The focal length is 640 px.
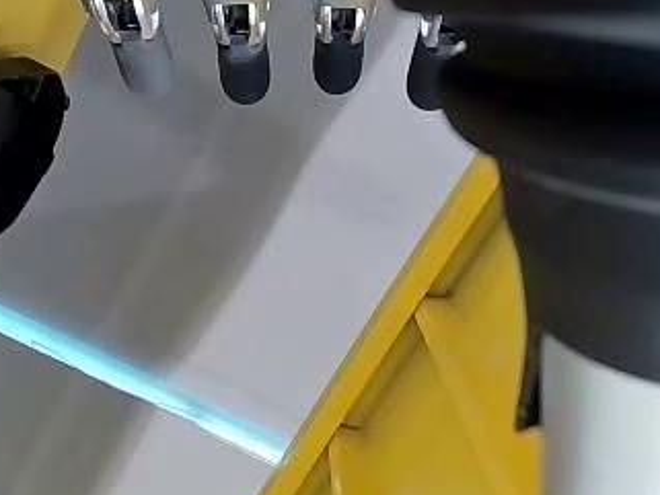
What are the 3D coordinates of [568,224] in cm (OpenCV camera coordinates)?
(2.1, -0.2, 5.9)

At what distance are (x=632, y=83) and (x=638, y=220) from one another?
1.1 cm

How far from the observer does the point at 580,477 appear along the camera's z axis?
72 millimetres

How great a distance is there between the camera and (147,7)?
15.8 cm

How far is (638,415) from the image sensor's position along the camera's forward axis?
0.065 metres

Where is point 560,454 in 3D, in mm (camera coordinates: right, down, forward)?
(25, 23, 74)

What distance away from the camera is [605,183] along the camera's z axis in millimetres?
54

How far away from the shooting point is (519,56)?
57mm

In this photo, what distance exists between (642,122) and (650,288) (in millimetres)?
15

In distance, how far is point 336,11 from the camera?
176 millimetres

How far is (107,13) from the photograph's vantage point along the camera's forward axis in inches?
6.14

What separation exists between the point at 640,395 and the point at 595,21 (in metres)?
0.035

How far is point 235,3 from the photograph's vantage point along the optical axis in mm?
168

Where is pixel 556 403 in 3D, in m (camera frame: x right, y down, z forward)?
(0.024, 0.017, 0.071)

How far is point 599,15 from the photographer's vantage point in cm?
4.9

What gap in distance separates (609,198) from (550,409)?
29 mm
